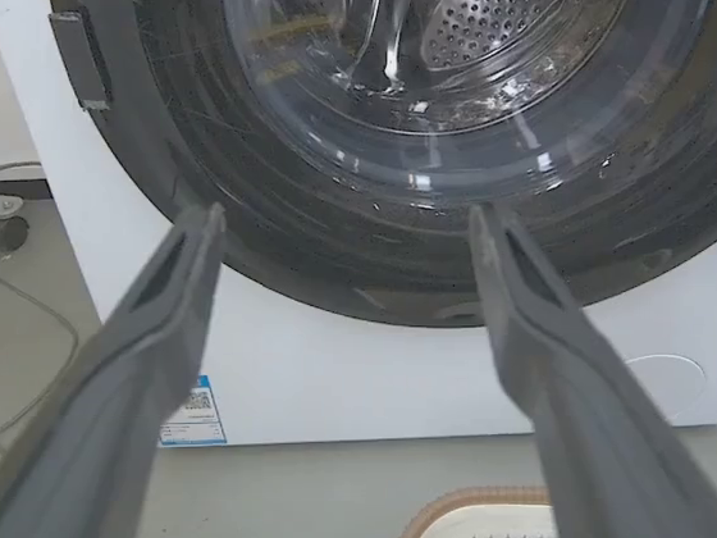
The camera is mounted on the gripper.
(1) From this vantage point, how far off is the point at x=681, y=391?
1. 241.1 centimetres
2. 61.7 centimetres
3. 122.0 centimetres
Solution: 2.
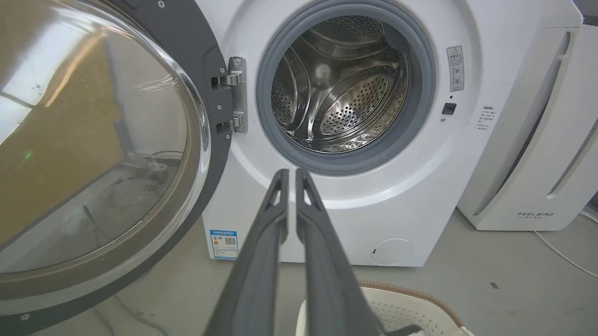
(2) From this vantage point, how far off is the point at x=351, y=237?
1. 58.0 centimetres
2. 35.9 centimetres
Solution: 1.
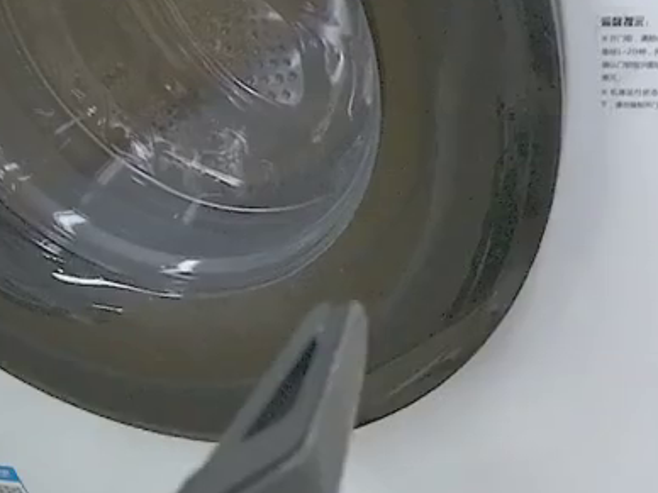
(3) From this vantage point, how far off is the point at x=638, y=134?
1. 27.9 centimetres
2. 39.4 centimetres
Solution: 2.
